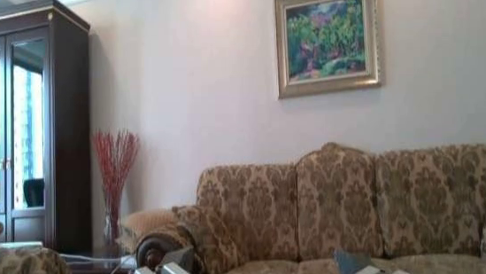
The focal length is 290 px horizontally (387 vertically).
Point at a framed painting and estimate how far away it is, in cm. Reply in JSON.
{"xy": [327, 36], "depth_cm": 227.3}
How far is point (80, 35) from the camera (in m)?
2.593
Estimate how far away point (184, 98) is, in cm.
250.5
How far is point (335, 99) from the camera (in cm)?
225.4
